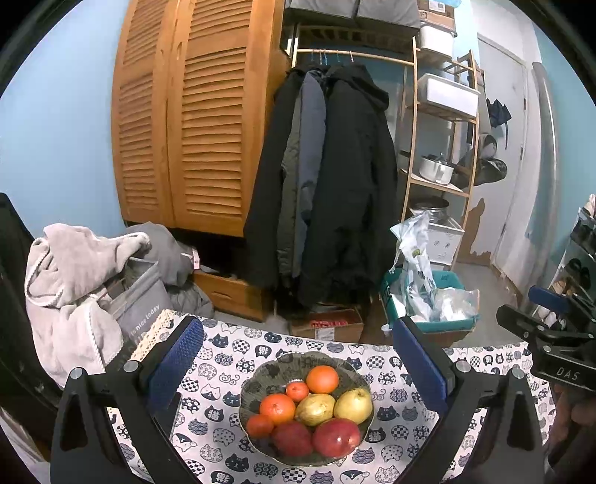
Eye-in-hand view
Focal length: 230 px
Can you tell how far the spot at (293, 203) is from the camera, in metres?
0.62
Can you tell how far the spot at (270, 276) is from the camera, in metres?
0.74
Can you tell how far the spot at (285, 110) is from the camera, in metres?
0.58
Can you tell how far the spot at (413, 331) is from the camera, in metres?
0.09
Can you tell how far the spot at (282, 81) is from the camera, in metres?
0.60
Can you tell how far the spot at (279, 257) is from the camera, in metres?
0.71
